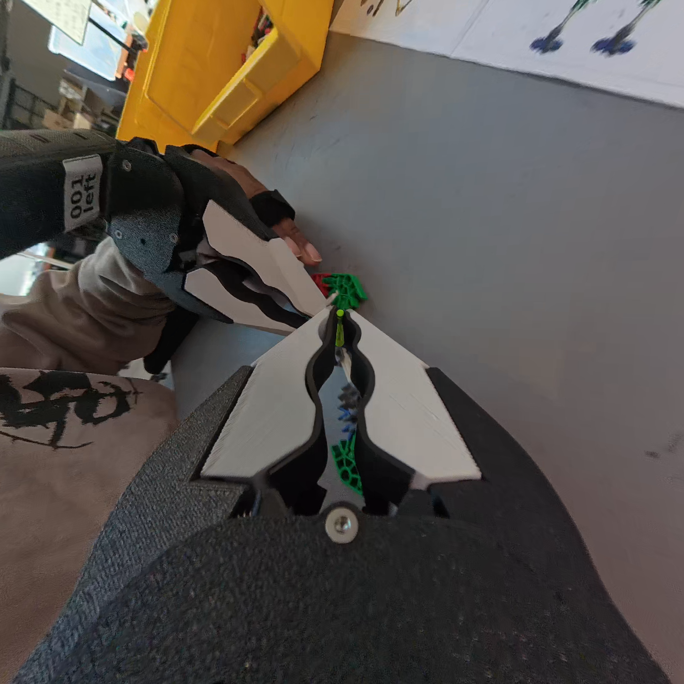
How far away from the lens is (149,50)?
0.531 metres

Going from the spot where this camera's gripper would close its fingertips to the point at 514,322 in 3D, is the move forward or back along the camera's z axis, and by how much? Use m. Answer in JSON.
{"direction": "back", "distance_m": 0.025}

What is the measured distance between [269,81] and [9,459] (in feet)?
1.371

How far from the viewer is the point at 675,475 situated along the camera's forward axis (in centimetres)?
9.0

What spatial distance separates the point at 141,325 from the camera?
0.359 metres

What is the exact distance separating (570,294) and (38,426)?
0.425 metres

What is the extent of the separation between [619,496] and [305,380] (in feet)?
0.368

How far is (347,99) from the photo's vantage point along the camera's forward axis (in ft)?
0.796

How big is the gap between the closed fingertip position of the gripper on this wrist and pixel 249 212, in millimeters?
77

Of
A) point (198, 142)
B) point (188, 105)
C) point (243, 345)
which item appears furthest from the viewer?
point (198, 142)

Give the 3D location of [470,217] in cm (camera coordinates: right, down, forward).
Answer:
(6.7, -6.5, 15.0)

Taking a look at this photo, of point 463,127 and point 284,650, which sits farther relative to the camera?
point 463,127

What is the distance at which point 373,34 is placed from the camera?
23.5cm

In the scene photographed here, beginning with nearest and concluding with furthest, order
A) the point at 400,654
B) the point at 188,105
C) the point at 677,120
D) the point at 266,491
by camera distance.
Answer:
the point at 400,654 → the point at 266,491 → the point at 677,120 → the point at 188,105

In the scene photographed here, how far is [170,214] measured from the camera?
0.168 meters

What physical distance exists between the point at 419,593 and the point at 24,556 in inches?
12.54

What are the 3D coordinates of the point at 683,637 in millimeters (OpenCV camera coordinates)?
(99, 85, 83)

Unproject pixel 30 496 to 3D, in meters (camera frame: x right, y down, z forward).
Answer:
(-0.255, 0.126, 0.235)

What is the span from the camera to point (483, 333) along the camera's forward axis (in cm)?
13.5

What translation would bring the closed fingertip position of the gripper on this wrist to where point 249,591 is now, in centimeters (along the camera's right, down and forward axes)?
(-1.4, 5.3, -10.9)

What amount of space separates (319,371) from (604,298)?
0.111 metres

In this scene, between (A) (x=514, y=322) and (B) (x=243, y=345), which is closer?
(A) (x=514, y=322)

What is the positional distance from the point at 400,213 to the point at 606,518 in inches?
6.83

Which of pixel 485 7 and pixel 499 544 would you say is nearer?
pixel 499 544

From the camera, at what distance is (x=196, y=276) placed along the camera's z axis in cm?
18.6

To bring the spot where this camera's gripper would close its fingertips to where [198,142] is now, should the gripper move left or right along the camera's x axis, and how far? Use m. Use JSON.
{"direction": "left", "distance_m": 0.209}

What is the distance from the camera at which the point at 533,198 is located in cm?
13.2
